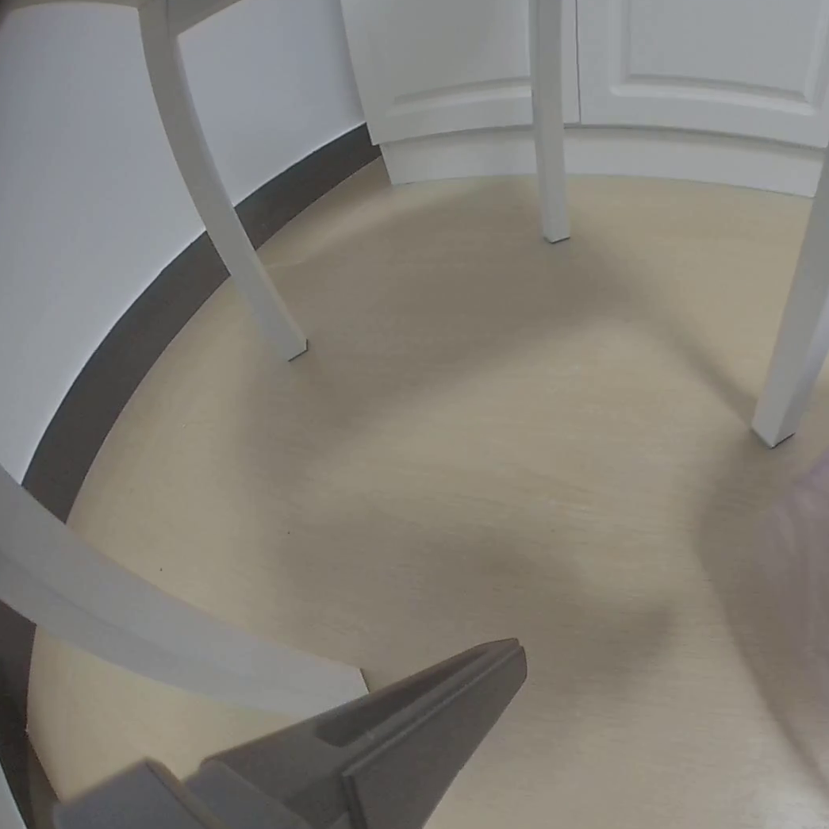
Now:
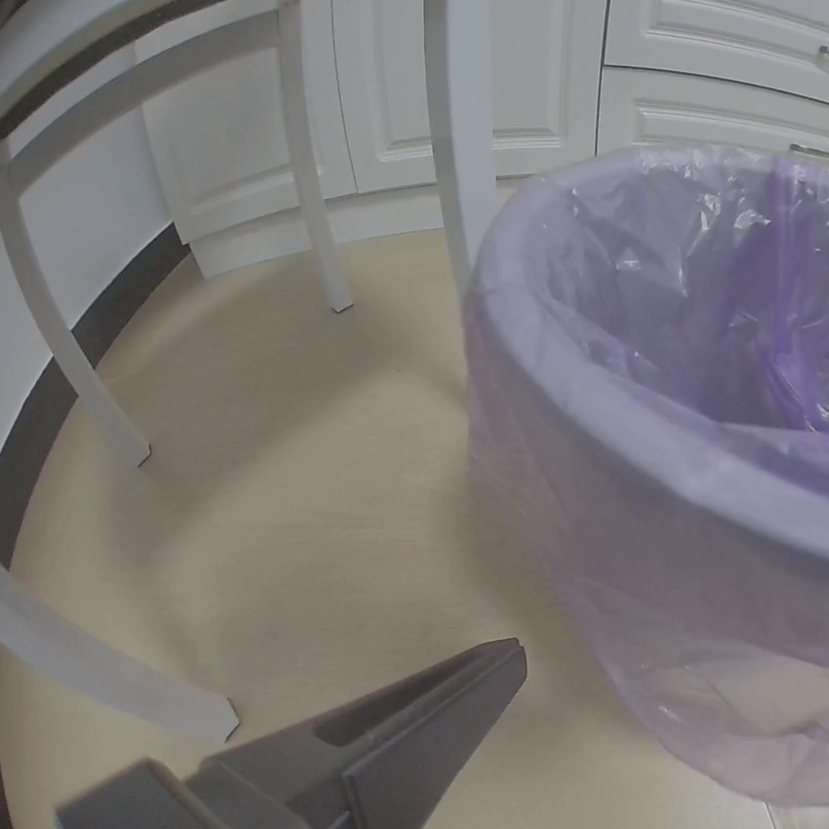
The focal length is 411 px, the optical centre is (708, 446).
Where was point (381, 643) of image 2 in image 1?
[590, 654]
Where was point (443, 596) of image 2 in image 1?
[679, 613]
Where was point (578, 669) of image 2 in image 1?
out of view
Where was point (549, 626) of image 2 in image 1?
[804, 675]
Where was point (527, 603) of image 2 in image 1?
[781, 642]
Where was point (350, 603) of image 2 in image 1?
[553, 593]
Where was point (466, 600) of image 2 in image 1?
[707, 624]
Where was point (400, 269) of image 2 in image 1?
[623, 211]
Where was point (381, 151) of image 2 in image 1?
[616, 84]
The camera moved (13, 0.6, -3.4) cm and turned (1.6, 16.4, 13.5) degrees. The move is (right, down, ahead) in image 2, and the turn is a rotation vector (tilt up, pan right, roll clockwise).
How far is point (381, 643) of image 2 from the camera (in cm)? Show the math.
Same point in image 1: (590, 654)
Lens distortion: too large to triangulate
Depth by eye ~ 21.7 cm
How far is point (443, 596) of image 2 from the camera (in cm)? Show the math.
Same point in image 1: (679, 613)
Lens distortion: too large to triangulate
Depth by eye ~ 24.9 cm
